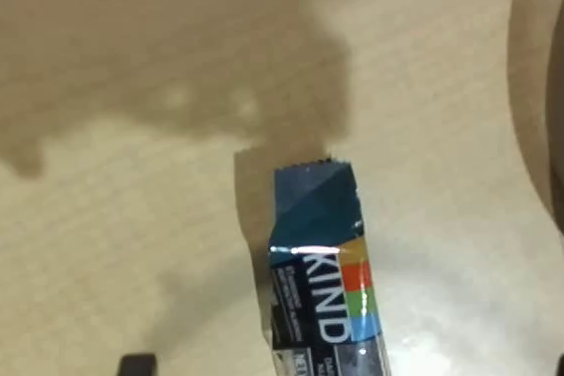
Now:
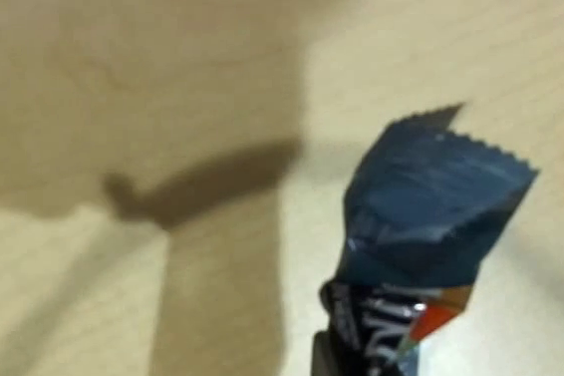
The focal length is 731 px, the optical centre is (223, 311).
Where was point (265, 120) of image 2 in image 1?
[234, 24]
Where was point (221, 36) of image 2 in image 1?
out of view
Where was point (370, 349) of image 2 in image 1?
moved
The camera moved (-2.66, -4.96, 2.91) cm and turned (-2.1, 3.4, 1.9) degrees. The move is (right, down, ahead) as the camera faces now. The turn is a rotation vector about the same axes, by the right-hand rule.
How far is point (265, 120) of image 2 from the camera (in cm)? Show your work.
Same point in image 1: (234, 24)
Lens distortion: small
Corrected for the turn = (234, 24) rotated by (2.1, -3.4, -1.9) degrees = (180, -7)
Parallax in y = -7 - 120 = -127 px
Pixels from centre = -7 - 311 = -318 px
Depth = (focal length * move down - pixels from centre * move ahead) / parallax = (731 * (-4.96) - (-318) * 2.91) / (-127) = (-3625.76 - (-925.38)) / (-127) = -2700.38 / (-127) = 21.3 cm
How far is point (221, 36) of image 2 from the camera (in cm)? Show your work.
Same point in image 1: out of view, so can't triangulate
Depth ~ 20.5 cm
